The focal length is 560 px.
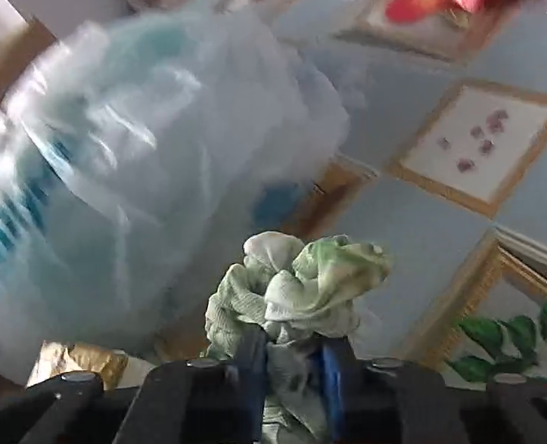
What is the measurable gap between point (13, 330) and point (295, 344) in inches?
7.23

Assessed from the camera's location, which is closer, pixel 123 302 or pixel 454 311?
pixel 454 311

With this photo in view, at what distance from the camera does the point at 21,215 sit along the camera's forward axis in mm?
247

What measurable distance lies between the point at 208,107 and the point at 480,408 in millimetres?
207

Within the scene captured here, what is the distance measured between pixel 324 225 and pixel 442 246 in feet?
0.211

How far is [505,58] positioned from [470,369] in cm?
17.3

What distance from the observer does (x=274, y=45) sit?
0.293 metres

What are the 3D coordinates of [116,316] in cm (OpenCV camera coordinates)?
(-7.3, 4.4, 25.3)

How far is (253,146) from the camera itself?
26.4cm

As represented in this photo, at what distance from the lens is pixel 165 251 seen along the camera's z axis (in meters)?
0.247

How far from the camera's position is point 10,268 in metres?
0.241

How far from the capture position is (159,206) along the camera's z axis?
24.4 cm

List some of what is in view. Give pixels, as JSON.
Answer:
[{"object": "green cloth", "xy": [303, 283]}]

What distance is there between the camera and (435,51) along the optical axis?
310mm

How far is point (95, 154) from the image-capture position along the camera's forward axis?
24.6 centimetres

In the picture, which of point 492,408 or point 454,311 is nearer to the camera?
point 492,408

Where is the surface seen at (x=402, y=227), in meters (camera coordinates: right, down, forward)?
(0.056, 0.002, 0.242)

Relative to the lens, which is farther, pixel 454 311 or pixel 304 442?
pixel 454 311
